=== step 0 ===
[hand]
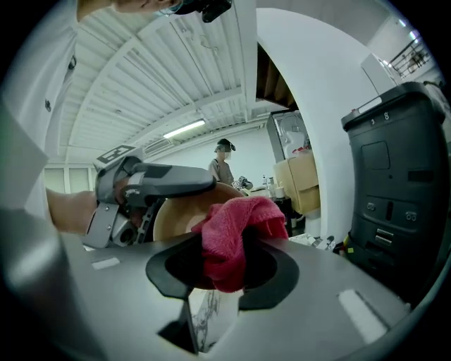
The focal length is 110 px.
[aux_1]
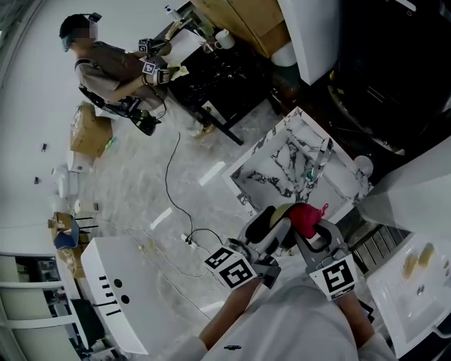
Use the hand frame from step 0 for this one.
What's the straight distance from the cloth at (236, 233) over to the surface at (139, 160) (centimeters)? 16.2
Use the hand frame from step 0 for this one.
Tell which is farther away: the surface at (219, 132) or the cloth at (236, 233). surface at (219, 132)
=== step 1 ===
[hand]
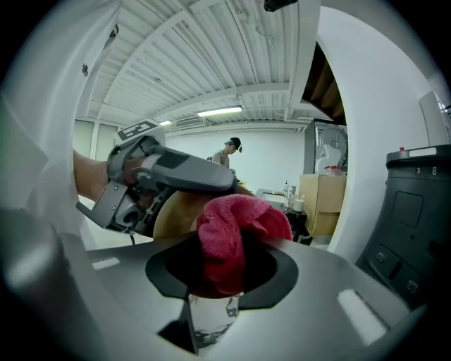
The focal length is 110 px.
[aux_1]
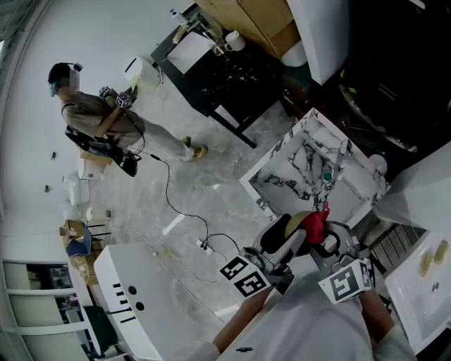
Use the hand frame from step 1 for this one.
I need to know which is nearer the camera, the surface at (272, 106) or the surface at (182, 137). surface at (272, 106)
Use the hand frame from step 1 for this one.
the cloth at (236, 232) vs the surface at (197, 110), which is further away surface at (197, 110)
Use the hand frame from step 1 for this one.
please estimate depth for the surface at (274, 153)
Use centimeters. 297.8
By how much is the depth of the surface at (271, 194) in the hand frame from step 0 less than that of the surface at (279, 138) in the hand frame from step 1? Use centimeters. 188.1
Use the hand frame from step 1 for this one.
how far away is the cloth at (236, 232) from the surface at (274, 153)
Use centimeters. 334.2
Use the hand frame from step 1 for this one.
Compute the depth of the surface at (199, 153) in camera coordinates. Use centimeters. 386.8
